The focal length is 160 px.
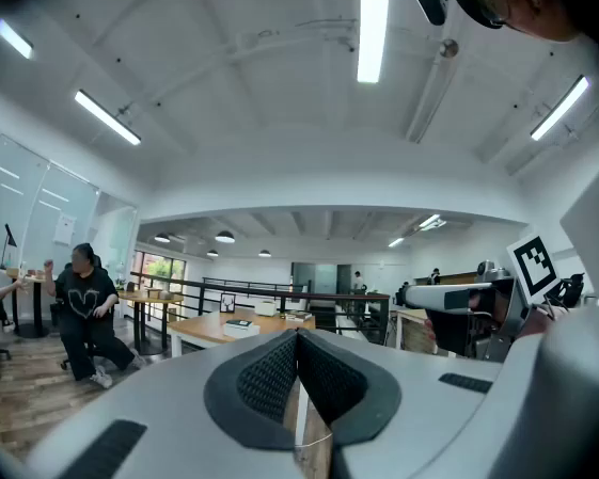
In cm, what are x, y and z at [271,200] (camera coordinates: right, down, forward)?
(-39.9, -57.8, 230.6)

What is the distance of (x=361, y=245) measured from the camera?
7345mm

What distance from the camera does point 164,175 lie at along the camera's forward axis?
2.99 meters

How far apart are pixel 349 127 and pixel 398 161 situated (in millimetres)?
1038

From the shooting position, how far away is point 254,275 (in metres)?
7.30

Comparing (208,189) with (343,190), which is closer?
(343,190)

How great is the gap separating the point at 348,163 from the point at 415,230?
12.752 ft

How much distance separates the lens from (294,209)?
91.33 inches

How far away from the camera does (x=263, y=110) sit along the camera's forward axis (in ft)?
7.77

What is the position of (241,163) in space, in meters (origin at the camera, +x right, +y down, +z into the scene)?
(-0.999, -1.348, 2.627)

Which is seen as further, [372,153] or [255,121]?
[255,121]

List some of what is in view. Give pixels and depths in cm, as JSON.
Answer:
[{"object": "tissue holder", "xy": [239, 324], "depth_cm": 89.4}]

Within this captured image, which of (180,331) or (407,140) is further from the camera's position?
(407,140)

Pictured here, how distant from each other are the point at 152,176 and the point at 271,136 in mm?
2942

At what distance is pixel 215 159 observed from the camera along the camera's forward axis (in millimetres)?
2780

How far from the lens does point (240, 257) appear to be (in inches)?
299.36

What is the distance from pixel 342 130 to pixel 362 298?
105.08 inches

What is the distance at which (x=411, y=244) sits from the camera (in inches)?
280.66
